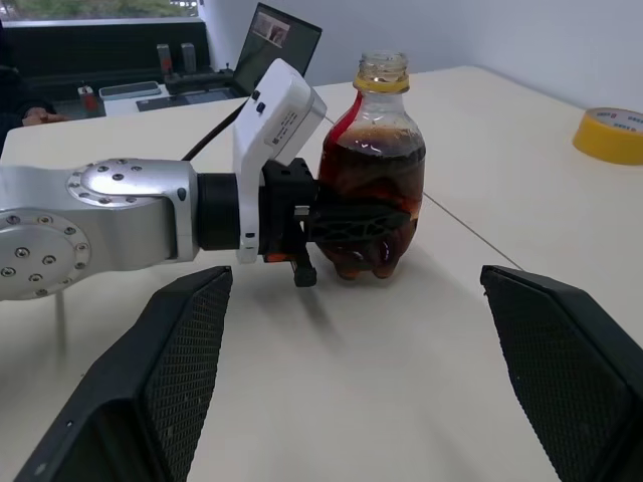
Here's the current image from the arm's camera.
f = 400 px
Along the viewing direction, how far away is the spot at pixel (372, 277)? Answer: 31.5cm
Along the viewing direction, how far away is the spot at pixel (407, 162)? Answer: 24.6cm
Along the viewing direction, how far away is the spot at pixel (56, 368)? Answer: 24.0cm
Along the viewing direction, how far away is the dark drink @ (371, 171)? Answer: 24.3cm
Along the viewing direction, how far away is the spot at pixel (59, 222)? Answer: 18.7cm
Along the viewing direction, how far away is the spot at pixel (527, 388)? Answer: 8.1cm
